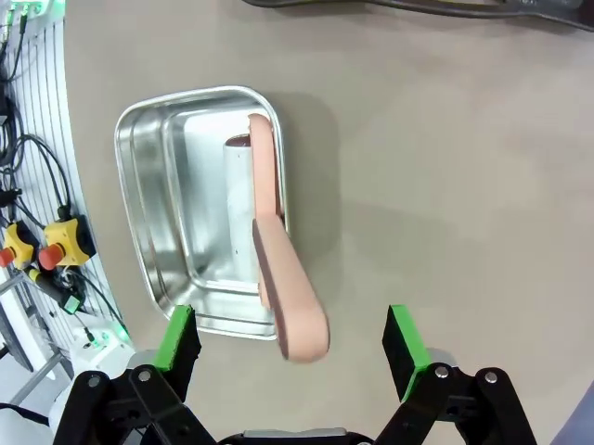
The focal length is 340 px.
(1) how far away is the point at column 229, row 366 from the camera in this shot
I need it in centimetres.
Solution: Looks like 35.3 cm.
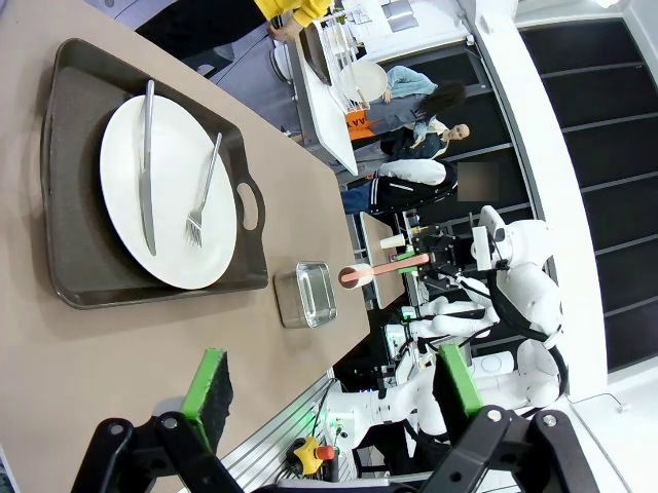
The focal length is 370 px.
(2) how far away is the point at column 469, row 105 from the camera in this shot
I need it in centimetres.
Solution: Looks like 447.4 cm.
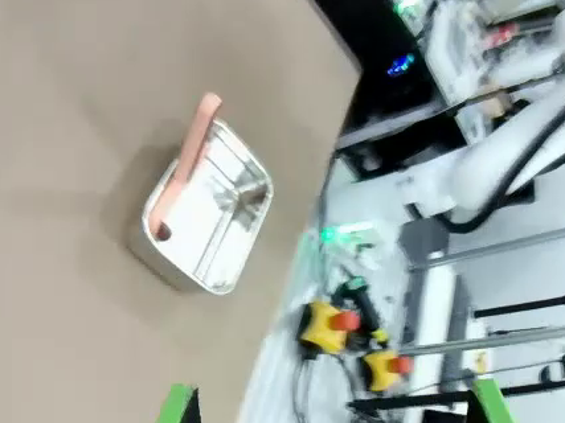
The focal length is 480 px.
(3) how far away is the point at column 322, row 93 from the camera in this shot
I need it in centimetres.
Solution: Looks like 85.8 cm.
